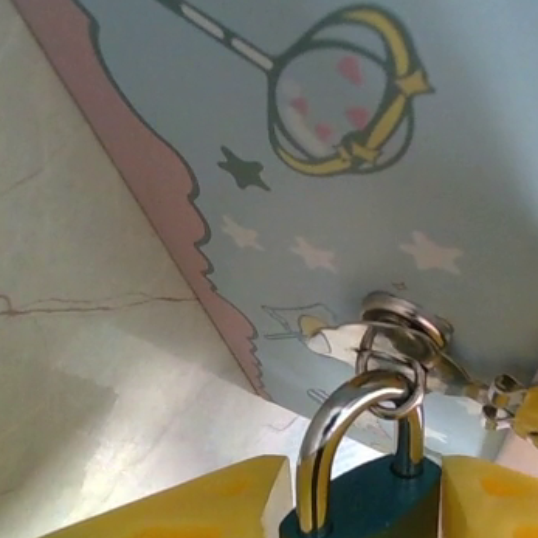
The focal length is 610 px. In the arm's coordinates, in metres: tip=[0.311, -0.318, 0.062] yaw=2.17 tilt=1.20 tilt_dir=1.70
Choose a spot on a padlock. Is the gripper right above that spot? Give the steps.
Padlock: pixel (358, 534)
Where the gripper would land: (363, 486)
Error right in the image ≈ -0.009 m
Error up in the image ≈ 0.007 m (measured parallel to the ground, though from here the point appears below the landing spot)
Image right, in the arm's axes = (cos(yaw), sin(yaw)) = (cos(2.17), sin(2.17)) = (-0.564, 0.826)
Image up, in the arm's axes = (-sin(yaw), cos(yaw)) = (-0.826, -0.564)
Move = error right · image right + error up · image up = -0.009 · (-0.564, 0.826) + 0.007 · (-0.826, -0.564) = (-0.001, -0.011) m
New position = tip + move = (0.311, -0.318) + (-0.001, -0.011) = (0.310, -0.329) m
Length of the move = √((-0.001)² + (-0.011)²) = 0.011 m
Lined up (within 0.02 m)? 0.011 < 0.02, so yes
